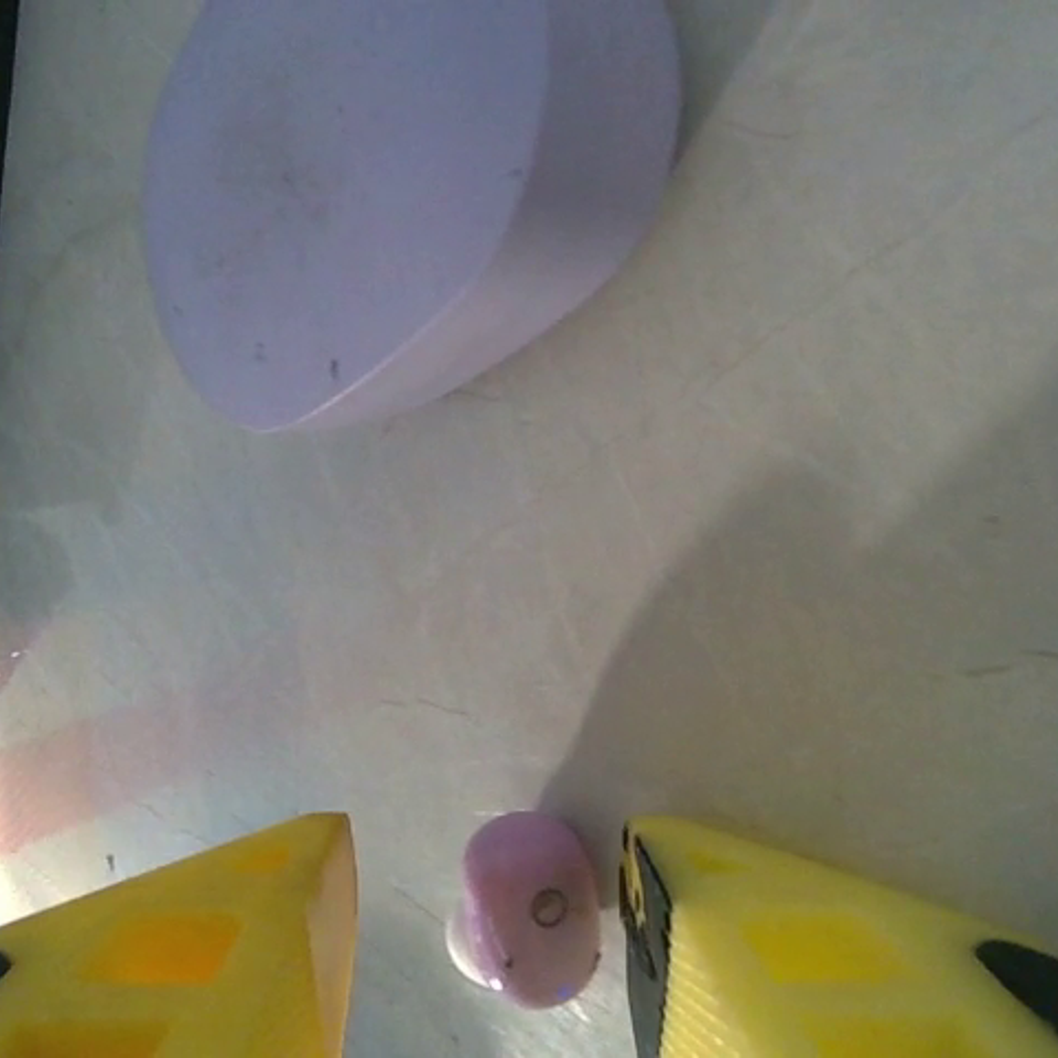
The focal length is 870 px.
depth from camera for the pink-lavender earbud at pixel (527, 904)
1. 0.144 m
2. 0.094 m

2

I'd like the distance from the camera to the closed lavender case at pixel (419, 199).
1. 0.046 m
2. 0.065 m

2

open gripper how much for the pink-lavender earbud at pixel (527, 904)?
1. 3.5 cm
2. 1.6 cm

2

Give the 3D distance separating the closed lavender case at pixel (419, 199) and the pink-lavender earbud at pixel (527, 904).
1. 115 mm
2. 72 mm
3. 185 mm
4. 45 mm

2

